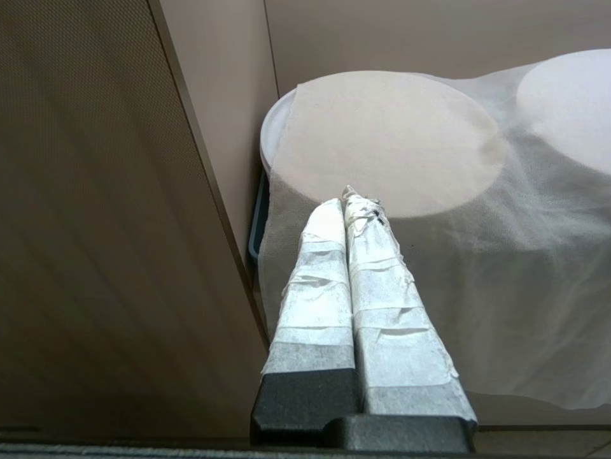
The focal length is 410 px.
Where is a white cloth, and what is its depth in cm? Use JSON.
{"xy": [506, 268], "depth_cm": 35.4}
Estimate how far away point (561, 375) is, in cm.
46.3
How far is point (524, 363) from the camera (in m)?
0.452
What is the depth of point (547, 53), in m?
0.564
